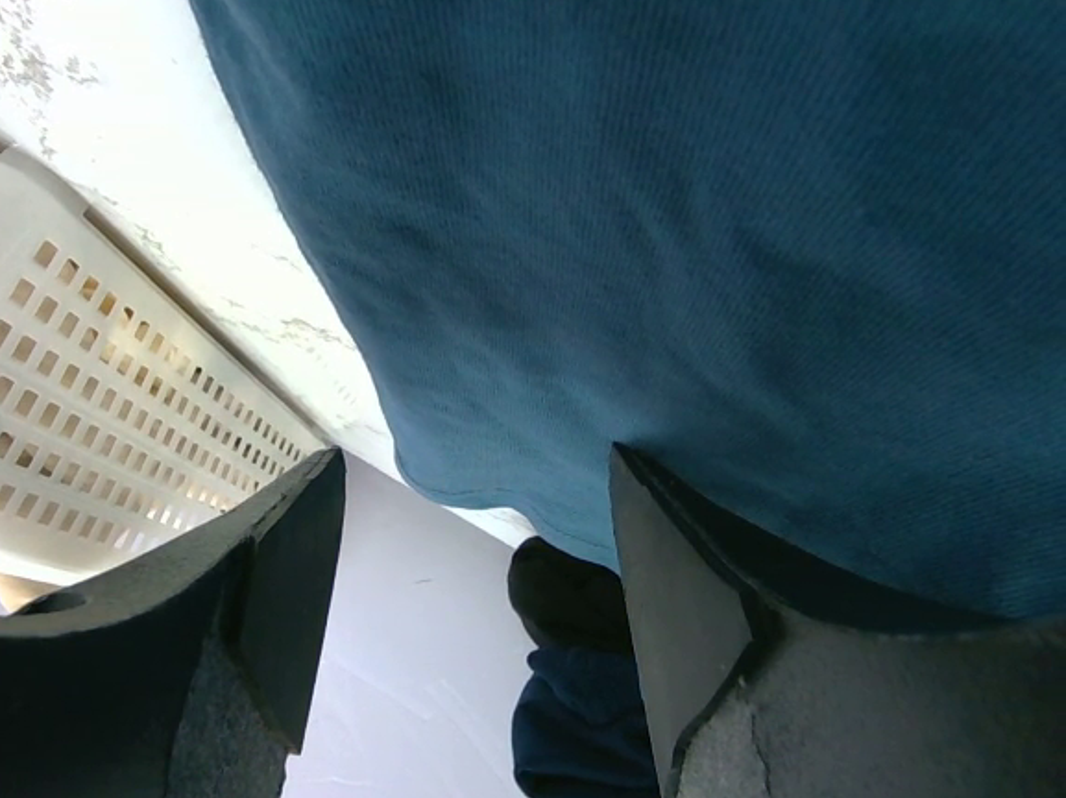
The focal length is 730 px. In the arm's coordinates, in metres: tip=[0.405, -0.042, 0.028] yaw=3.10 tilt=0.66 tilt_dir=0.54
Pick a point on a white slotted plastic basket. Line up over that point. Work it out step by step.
White slotted plastic basket: pixel (71, 423)
Going straight down, the gripper lands at: (495, 426)
Gap right in the picture ≈ -0.132 m
Gap up in the picture ≈ -0.087 m
Picture right, in the arm's axes = (cos(yaw), sin(yaw)) = (cos(3.10), sin(3.10)) = (-0.999, 0.042)
Picture up, in the arm's axes = (-sin(yaw), cos(yaw)) = (-0.042, -0.999)
Move = gap right · picture right + gap up · picture up = -0.132 · (-0.999, 0.042) + (-0.087) · (-0.042, -0.999) = (0.136, 0.081) m
Target = tip + move = (0.405, -0.042) + (0.136, 0.081) = (0.541, 0.039) m
Distance to move = √(0.136² + 0.081²) = 0.158 m
Already lined up (within 0.02 m)? 0.158 ≥ 0.02, so no
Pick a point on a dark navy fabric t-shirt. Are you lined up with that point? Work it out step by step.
Dark navy fabric t-shirt: pixel (699, 193)
Going straight down, the gripper lands at: (495, 426)
Gap right in the picture ≈ 0.016 m
Gap up in the picture ≈ 0.088 m
Picture right, in the arm's axes = (cos(yaw), sin(yaw)) = (cos(3.10), sin(3.10)) = (-0.999, 0.042)
Picture up, in the arm's axes = (-sin(yaw), cos(yaw)) = (-0.042, -0.999)
Move = gap right · picture right + gap up · picture up = 0.016 · (-0.999, 0.042) + 0.088 · (-0.042, -0.999) = (-0.020, -0.087) m
Target = tip + move = (0.405, -0.042) + (-0.020, -0.087) = (0.385, -0.129) m
Distance to move = √((-0.020)² + (-0.087)²) = 0.089 m
Lined up (within 0.02 m)? 0.089 ≥ 0.02, so no
